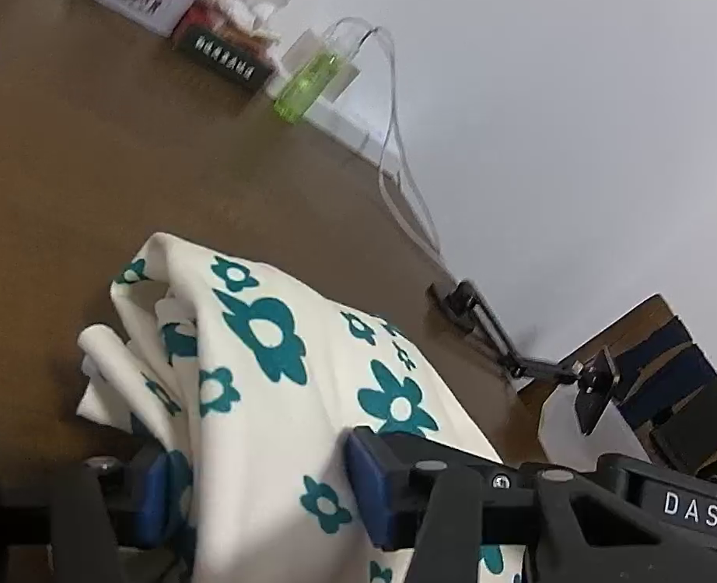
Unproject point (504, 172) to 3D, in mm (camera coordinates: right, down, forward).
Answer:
(231, -183, 875)

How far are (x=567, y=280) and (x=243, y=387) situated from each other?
1078 mm

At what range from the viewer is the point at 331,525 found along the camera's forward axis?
12.4cm

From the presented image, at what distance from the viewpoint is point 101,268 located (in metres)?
0.24

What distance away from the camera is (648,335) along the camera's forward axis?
2.886 feet

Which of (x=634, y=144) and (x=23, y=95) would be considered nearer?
(x=23, y=95)

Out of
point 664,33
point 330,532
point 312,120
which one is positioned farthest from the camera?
point 664,33

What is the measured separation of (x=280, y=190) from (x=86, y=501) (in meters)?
0.39

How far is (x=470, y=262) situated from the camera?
0.99 meters

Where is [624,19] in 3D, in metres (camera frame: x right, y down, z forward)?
(0.412, -0.400, 0.735)

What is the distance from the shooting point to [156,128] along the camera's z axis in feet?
1.21

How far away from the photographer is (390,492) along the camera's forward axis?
0.11 metres

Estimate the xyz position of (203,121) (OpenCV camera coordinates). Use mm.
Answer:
(-120, -136, 436)

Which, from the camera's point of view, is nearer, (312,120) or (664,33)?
(312,120)

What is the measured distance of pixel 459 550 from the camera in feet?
0.24

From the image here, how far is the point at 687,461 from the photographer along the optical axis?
752 mm

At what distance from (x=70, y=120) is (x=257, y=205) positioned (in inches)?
5.67

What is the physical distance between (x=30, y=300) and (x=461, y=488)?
0.18 metres

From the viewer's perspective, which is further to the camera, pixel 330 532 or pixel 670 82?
pixel 670 82

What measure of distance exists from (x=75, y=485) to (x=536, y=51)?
2.672 ft

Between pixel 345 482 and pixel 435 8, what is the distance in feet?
2.21

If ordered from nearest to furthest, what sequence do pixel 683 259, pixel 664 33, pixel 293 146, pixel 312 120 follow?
pixel 293 146 < pixel 312 120 < pixel 664 33 < pixel 683 259

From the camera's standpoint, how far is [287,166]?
1.633ft
